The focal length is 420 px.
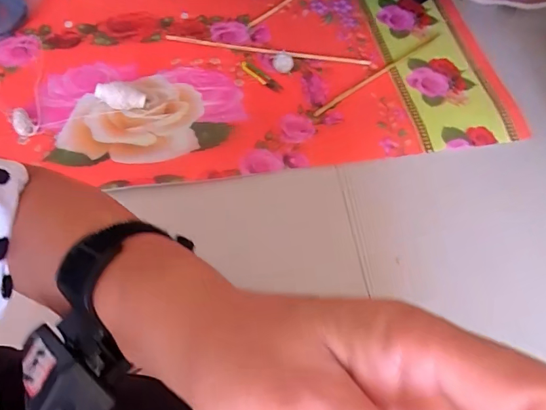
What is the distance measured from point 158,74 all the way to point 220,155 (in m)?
0.281

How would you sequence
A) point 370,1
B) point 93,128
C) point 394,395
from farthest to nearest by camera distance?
point 370,1, point 93,128, point 394,395

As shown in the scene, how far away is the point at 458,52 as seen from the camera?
1.128 metres

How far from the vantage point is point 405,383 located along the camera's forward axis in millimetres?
117

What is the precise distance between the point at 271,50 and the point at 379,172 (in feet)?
1.374

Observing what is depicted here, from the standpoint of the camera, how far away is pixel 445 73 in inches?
42.71

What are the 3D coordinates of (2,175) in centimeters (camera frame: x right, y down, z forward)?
(-17.2, -1.9, 25.9)

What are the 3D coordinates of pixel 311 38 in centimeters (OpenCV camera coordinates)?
(9.9, -43.9, 109.4)

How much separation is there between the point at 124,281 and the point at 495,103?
1.065 metres

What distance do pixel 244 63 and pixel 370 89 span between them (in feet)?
1.058

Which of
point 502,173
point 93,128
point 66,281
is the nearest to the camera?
point 66,281

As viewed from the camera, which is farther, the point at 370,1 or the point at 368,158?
the point at 370,1

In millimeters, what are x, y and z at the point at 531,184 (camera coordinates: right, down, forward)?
(619, -51, 1019)

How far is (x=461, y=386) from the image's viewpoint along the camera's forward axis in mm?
108

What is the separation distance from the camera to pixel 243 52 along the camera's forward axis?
1057mm

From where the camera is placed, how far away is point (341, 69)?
3.540 ft

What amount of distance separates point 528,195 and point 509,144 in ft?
0.452

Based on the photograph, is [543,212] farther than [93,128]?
Yes

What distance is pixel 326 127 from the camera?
974 millimetres

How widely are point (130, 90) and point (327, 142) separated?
459 mm

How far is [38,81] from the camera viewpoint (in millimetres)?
923

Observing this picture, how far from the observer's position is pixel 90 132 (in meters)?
0.899

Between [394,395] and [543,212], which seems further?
[543,212]
